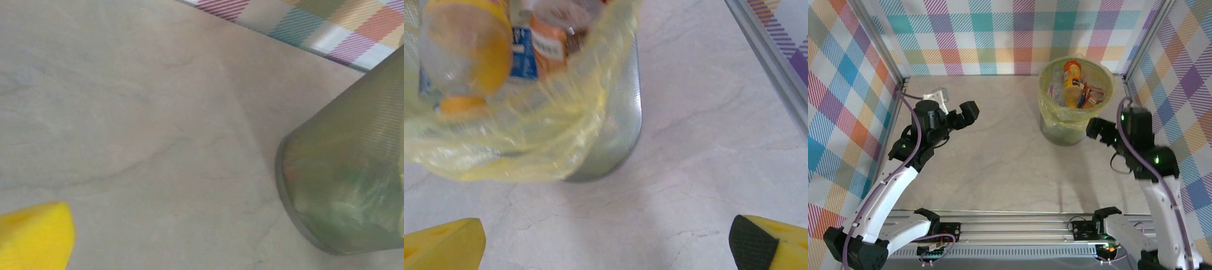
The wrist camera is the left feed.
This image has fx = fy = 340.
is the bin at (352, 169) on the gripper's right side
Yes.
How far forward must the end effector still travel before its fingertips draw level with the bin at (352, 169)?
About 25.1 cm.
